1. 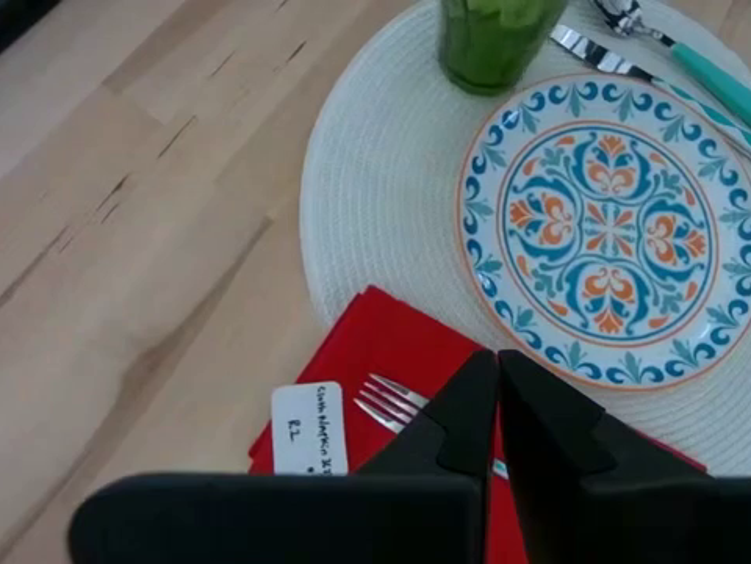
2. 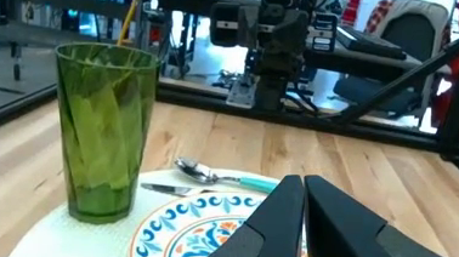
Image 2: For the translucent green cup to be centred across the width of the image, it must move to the right.
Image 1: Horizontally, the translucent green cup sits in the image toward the right.
